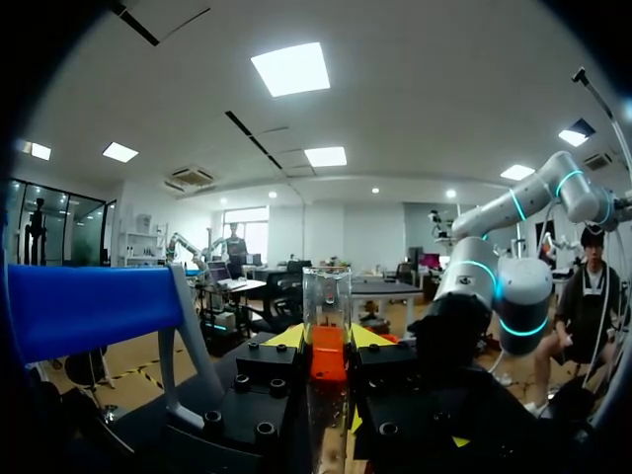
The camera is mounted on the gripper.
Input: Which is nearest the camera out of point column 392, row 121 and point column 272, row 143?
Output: Point column 392, row 121.
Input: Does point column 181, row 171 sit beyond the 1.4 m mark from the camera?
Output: Yes.
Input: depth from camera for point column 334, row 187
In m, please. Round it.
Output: 4.3 m.
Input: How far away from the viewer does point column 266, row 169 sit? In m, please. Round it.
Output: 3.5 m.
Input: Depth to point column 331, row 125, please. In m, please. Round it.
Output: 2.3 m.
